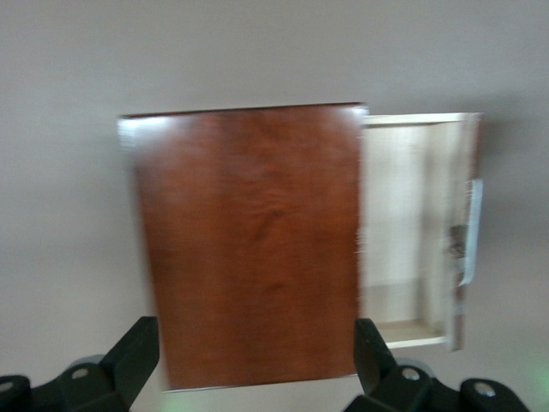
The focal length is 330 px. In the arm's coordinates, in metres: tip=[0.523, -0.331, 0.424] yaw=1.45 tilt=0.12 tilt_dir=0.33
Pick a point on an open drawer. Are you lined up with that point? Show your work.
Open drawer: at (416, 227)
Spot straight below the gripper: (258, 227)
Error right in the picture ≈ 0.237 m
Error up in the picture ≈ -0.035 m
Picture right, in the arm's axes = (cos(yaw), sin(yaw)) = (cos(1.45), sin(1.45)) = (0.121, 0.993)
Picture up, in the arm's axes = (-sin(yaw), cos(yaw)) = (-0.993, 0.121)
Move = error right × picture right + error up × picture up = 0.237 × (0.121, 0.993) + (-0.035) × (-0.993, 0.121) = (0.063, 0.231) m
Target = tip + move = (0.523, -0.331) + (0.063, 0.231) = (0.586, -0.100) m
Distance to move = √(0.063² + 0.231²) = 0.239 m
Lined up (within 0.02 m)? 0.239 ≥ 0.02, so no
